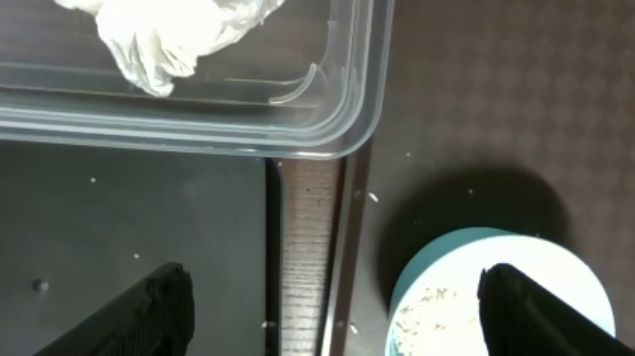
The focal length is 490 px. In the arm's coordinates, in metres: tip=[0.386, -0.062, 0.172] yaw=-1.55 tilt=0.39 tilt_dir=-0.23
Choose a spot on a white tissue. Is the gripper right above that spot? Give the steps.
White tissue: at (175, 11)
Going straight down, the gripper lands at: (300, 151)
Offset right in the picture ~ -0.053 m
Offset up in the picture ~ 0.067 m
Picture right, in the arm's axes = (cos(yaw), sin(yaw)) = (cos(-1.55), sin(-1.55)) = (0.021, -1.000)
Picture up, in the arm's axes = (-sin(yaw), cos(yaw)) = (1.000, 0.021)
Move = offset right * picture right + offset up * picture up = -0.053 * (0.021, -1.000) + 0.067 * (1.000, 0.021) = (0.066, 0.054) m
Target = tip + move = (0.386, -0.062) + (0.066, 0.054) = (0.452, -0.008) m
Distance to move = sqrt(0.066**2 + 0.054**2) = 0.085 m
Lined up (within 0.02 m)? 0.085 >= 0.02, so no
